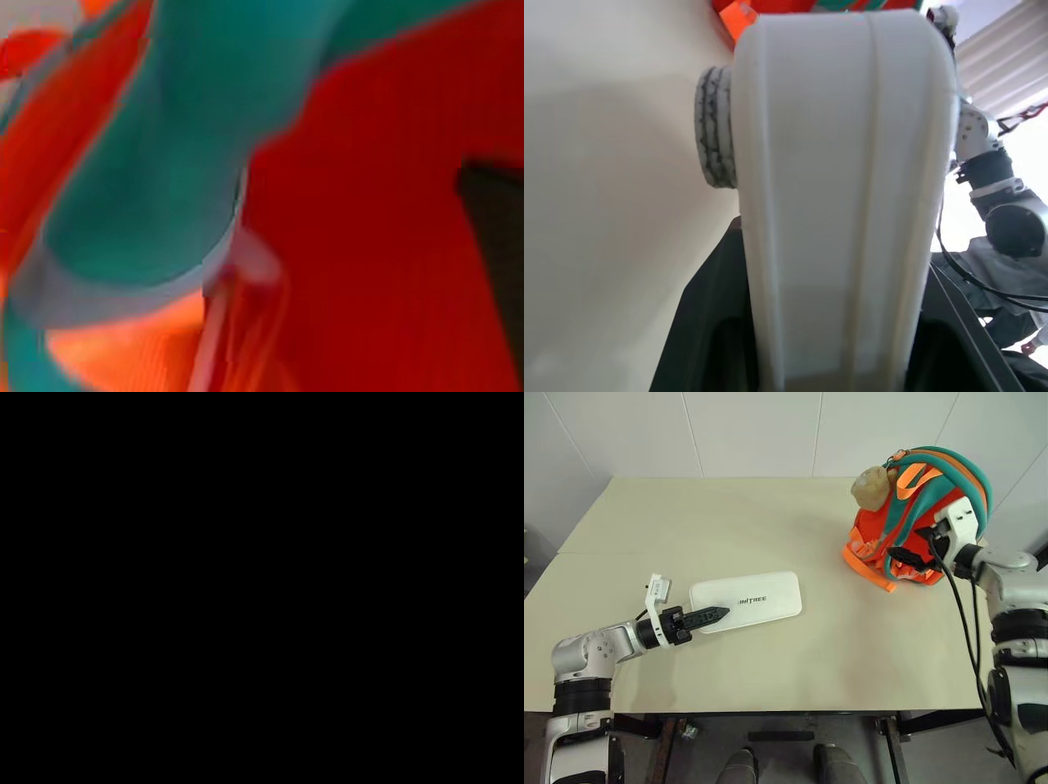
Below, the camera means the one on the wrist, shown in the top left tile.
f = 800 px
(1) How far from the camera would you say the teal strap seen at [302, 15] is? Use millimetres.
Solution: Around 70 millimetres.
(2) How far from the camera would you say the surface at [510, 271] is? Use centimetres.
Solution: Around 9.6 centimetres.
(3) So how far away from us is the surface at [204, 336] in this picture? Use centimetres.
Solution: Around 10.4 centimetres.
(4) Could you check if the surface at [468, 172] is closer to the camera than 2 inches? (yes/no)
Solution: No.
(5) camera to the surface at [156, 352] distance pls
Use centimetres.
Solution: Around 10.2 centimetres.
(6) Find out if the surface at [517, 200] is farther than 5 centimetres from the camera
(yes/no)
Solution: Yes.
